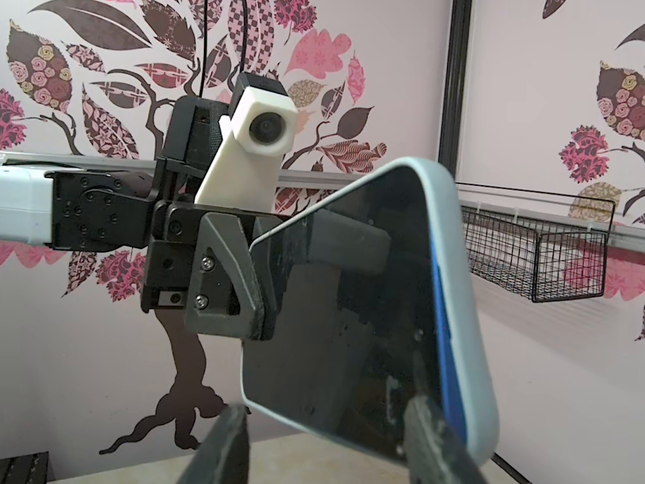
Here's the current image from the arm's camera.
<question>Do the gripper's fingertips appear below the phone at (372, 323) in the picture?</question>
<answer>Yes</answer>
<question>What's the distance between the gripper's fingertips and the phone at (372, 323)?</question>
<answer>Around 31 mm</answer>
